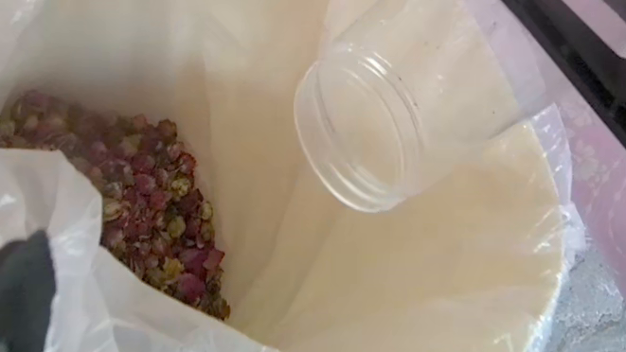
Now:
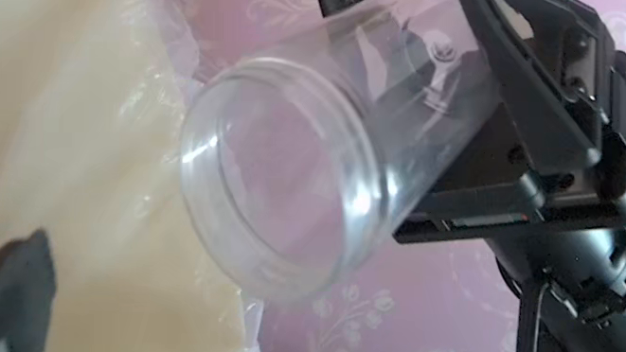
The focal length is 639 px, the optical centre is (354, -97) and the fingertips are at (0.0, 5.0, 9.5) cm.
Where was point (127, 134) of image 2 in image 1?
[413, 26]
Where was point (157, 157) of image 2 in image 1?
[443, 41]
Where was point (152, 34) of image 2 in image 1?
out of view
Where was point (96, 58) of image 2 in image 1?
out of view
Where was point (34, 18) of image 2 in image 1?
out of view
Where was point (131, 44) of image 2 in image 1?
out of view
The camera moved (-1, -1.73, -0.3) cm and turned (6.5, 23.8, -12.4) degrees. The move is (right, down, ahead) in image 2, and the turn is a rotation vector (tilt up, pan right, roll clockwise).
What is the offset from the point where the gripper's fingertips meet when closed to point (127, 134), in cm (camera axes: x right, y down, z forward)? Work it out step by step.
Same point in image 1: (413, 26)
Lens distortion: small, but non-square pixels can throw off triangulation
Estimated depth ≈ 26.8 cm
Right of the camera ≈ -9.5 cm
Down from the camera ≈ 9.1 cm
Offset = (right, down, depth) − fingertips = (-9.5, 9.1, 26.8) − (0.0, 5.0, 9.5) = (-9.5, 4.1, 17.3) cm
Between the fingers? no
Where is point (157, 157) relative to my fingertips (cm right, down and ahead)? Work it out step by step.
Same point in image 1: (443, 41)
Lens distortion: small, but non-square pixels can throw off triangulation
Estimated depth ≈ 27.1 cm
Right of the camera ≈ -8.4 cm
Down from the camera ≈ 10.1 cm
Offset = (right, down, depth) − fingertips = (-8.4, 10.1, 27.1) − (0.0, 5.0, 9.5) = (-8.4, 5.1, 17.6) cm
Between the fingers? no
